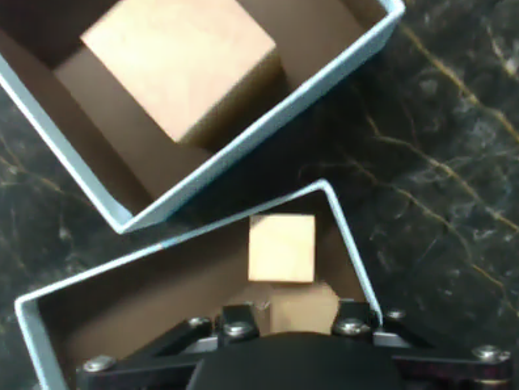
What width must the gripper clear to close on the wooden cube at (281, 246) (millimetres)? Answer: 31
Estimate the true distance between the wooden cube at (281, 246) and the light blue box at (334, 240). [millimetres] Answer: 31
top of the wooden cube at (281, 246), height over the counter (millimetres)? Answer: 25
